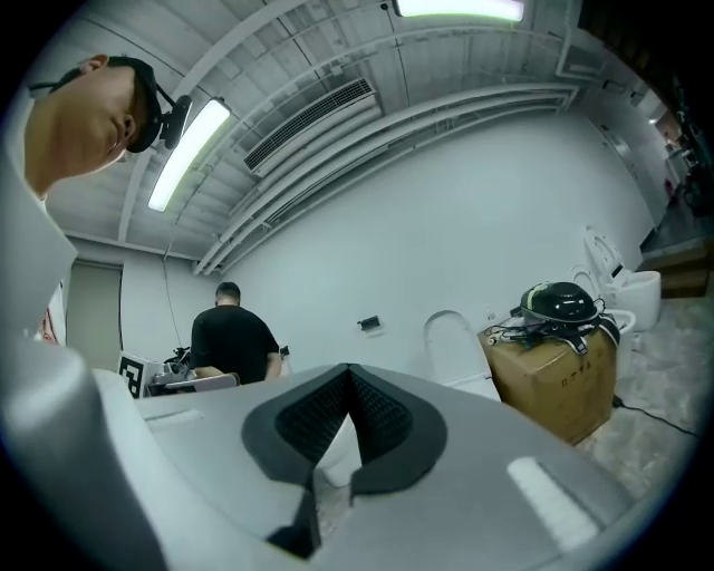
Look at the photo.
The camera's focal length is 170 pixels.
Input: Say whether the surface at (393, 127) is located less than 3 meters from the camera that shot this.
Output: yes
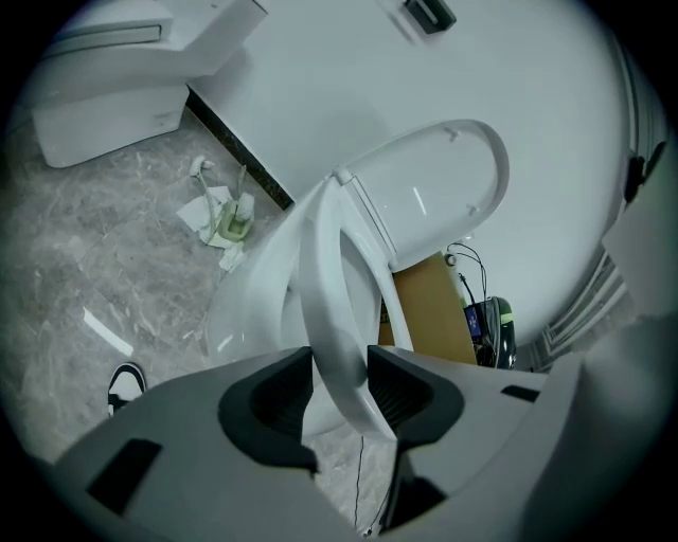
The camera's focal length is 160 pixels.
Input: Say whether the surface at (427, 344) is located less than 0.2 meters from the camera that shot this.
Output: no
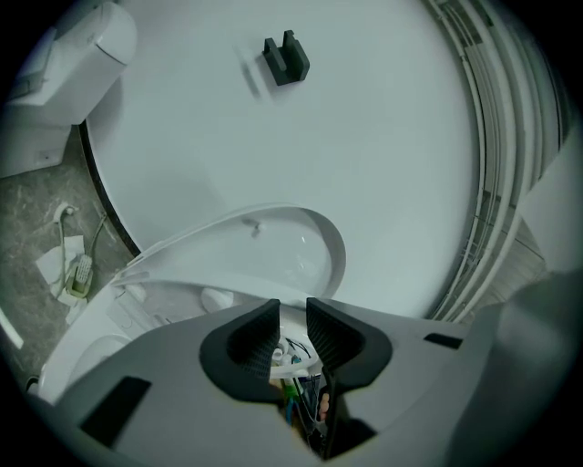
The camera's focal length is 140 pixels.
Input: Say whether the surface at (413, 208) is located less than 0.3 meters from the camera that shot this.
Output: no
